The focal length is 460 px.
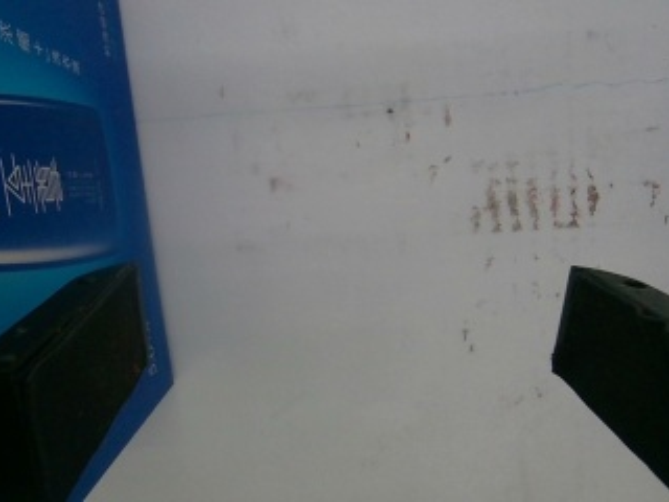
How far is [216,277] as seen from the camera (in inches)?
10.47

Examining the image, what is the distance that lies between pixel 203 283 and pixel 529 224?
0.19m

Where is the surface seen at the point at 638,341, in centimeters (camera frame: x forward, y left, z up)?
(7.5, -4.8, -1.4)

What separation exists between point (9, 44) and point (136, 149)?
10.4cm

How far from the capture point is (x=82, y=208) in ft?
0.60

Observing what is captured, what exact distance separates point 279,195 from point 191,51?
0.305 feet

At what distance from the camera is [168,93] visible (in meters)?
0.25

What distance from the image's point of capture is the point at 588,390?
0.09 meters

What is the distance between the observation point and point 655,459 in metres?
0.07

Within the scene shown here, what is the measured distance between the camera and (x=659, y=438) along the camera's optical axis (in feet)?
0.24

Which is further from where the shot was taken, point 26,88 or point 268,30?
point 268,30

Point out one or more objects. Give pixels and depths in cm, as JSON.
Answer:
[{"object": "mat", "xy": [362, 260], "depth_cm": 26.8}]

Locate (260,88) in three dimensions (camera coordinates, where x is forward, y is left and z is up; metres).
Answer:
(0.250, 0.042, 0.090)

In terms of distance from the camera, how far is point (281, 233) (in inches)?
10.37

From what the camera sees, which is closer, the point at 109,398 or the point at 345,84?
the point at 109,398

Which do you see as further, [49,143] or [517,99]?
[517,99]

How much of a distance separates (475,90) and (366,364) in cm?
16.9

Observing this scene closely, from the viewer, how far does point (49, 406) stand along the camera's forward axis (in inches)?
2.45
